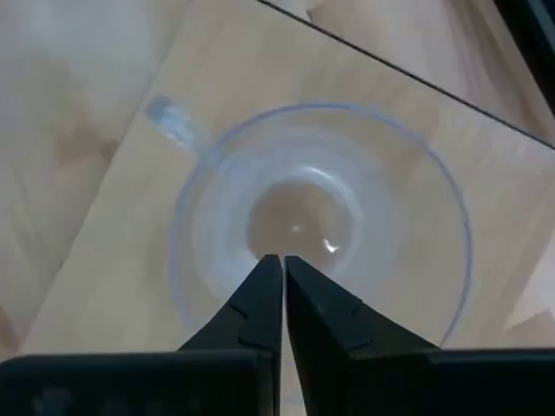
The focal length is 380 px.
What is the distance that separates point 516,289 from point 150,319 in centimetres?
17.0

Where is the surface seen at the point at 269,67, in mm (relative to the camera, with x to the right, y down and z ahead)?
(-4, -64, 173)

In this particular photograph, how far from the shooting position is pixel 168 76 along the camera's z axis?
171mm

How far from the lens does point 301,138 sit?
175 mm

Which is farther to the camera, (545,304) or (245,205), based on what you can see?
(545,304)

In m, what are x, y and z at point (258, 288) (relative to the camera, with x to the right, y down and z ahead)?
(-0.004, 0.017, 0.082)

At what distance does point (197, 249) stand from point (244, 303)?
0.104 meters

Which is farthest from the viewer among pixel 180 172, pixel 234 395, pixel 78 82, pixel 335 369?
pixel 78 82

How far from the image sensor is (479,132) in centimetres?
17.8

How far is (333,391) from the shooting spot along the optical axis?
6.9 cm

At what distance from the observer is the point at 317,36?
0.570ft

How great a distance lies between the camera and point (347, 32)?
0.705 feet

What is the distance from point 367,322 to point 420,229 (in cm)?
11.9

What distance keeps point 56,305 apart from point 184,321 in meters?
0.061

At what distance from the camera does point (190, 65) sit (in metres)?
0.171

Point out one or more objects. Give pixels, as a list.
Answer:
- small clear glass cup [320, 220]

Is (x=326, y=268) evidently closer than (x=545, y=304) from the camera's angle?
Yes

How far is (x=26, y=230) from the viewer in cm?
21.1
